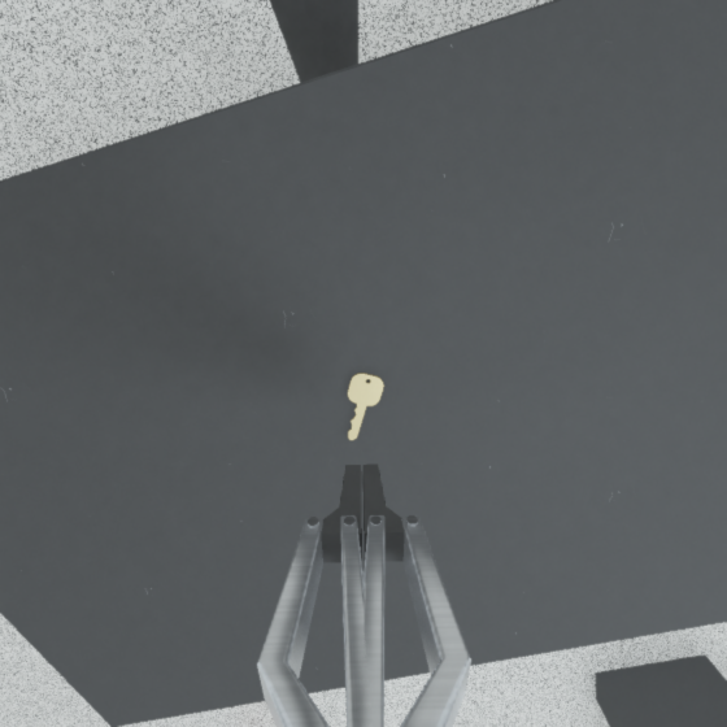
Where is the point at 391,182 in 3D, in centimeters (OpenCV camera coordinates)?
(1.7, -10.9, 20.0)

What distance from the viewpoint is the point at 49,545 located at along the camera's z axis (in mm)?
298

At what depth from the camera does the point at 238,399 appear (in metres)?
0.249

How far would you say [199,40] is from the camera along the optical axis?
2.782 feet

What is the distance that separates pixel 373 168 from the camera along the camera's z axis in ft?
0.646

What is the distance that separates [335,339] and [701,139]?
24.9cm

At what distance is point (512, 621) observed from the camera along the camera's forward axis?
342 millimetres

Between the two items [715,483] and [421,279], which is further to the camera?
[715,483]

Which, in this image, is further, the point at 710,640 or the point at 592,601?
the point at 710,640

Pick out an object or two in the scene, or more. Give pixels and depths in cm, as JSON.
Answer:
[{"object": "key", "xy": [362, 397], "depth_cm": 24.7}]

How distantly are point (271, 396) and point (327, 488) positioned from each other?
95mm

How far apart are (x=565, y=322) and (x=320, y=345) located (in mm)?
173

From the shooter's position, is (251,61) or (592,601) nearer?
(592,601)

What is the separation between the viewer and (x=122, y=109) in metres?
0.897

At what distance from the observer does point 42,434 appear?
25.8 cm

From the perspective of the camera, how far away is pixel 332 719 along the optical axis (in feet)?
6.377

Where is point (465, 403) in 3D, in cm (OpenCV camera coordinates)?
(7.8, 3.0, 25.2)

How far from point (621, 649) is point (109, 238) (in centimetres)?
267.8
